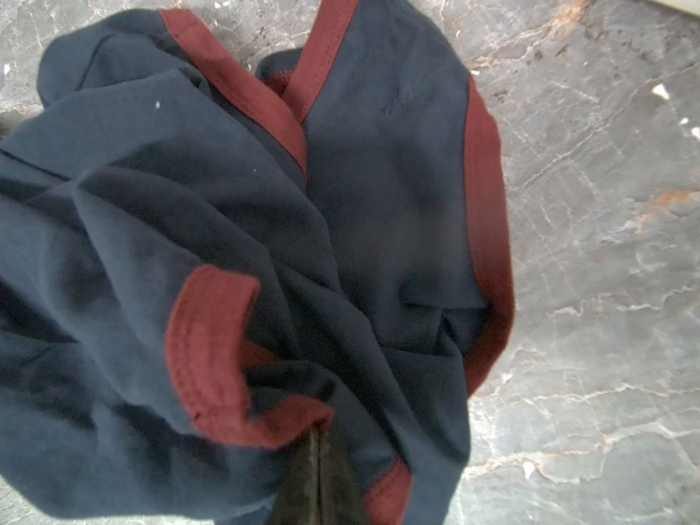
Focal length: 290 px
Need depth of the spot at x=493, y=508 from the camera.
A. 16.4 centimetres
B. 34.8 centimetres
A. 16.4 centimetres
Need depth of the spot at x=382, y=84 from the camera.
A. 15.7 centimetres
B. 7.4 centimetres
A. 15.7 centimetres
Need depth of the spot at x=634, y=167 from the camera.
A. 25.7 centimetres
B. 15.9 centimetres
B. 15.9 centimetres
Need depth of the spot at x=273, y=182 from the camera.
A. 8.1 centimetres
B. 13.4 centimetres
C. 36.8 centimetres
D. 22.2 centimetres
B. 13.4 centimetres
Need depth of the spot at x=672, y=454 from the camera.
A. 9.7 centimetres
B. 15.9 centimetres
B. 15.9 centimetres
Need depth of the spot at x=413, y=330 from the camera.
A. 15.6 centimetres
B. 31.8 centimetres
A. 15.6 centimetres
